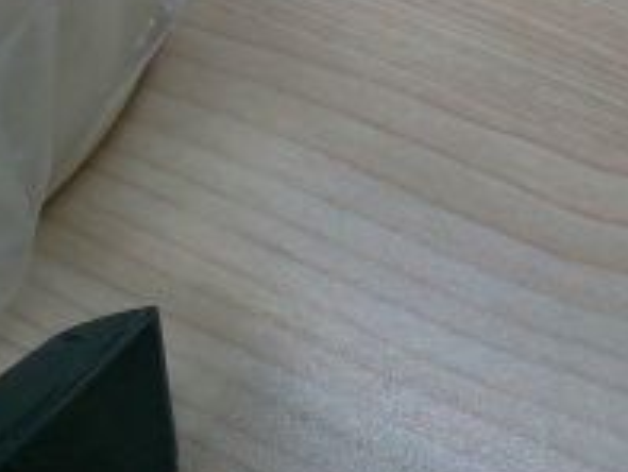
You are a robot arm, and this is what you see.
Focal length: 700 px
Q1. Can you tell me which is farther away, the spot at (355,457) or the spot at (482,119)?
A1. spot at (482,119)

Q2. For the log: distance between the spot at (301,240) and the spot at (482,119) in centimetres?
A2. 3.9

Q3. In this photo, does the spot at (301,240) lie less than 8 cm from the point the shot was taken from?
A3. no

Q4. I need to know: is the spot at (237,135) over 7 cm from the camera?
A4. yes

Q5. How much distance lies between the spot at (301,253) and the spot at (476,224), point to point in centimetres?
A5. 2.9

